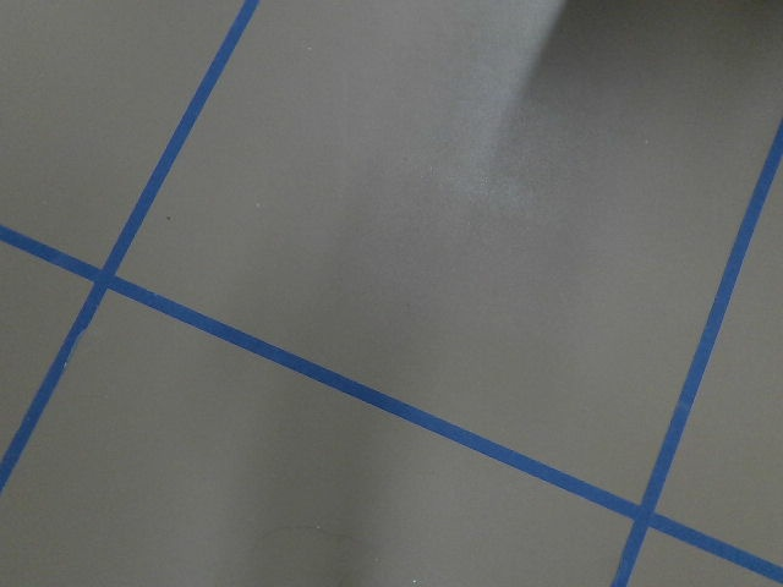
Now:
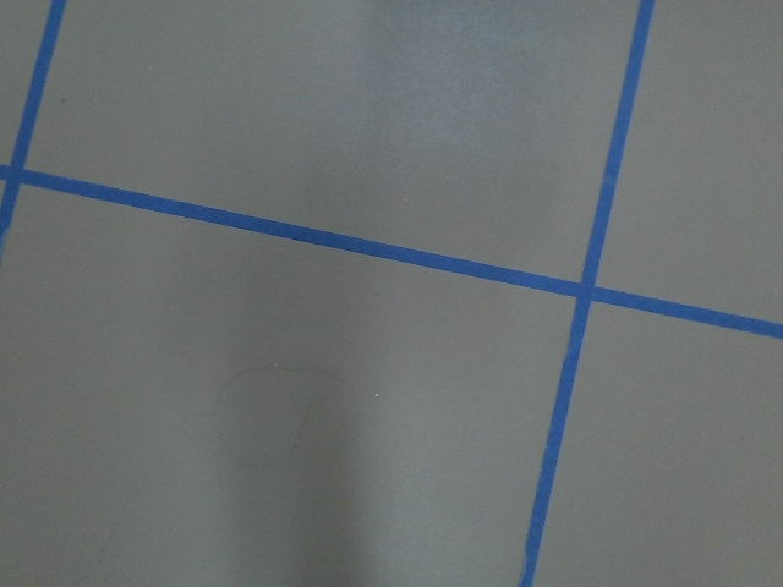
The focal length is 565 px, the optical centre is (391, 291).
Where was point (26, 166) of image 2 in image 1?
[117, 273]
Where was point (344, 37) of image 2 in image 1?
[450, 214]
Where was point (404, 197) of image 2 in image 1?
[478, 381]
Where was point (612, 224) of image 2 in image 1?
[681, 451]
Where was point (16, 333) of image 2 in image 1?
[63, 437]
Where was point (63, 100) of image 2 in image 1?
[168, 218]
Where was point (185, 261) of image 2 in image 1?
[249, 399]
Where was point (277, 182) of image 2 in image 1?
[356, 340]
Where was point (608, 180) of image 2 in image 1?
[683, 406]
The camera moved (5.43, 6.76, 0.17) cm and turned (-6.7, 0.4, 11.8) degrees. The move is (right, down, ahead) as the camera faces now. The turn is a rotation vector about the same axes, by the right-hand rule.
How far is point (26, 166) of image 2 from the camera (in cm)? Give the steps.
In image 1: (117, 273)
Lens distortion: small
Without the rotation = (117, 273) rotated by (6.7, -0.4, -11.8) degrees = (106, 264)
Shift in y = 264 - 166 = 98 px
Pixels from centre = 264 - 291 = -27 px
Depth = (focal length · move down - pixels from centre · move ahead) / shift = (565 · 6.76 - (-27) · 0.17) / 98 = (3819.4 - (-4.59)) / 98 = 3823.99 / 98 = 39.0 cm
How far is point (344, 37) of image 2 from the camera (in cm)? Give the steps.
In image 1: (450, 214)
Lens distortion: small
Without the rotation = (450, 214) rotated by (6.7, -0.4, -11.8) degrees = (423, 135)
Shift in y = 135 - 37 = 98 px
Pixels from centre = 135 - 291 = -156 px
Depth = (focal length · move down - pixels from centre · move ahead) / shift = (565 · 6.76 - (-156) · 0.17) / 98 = (3819.4 - (-26.52)) / 98 = 3845.92 / 98 = 39.2 cm
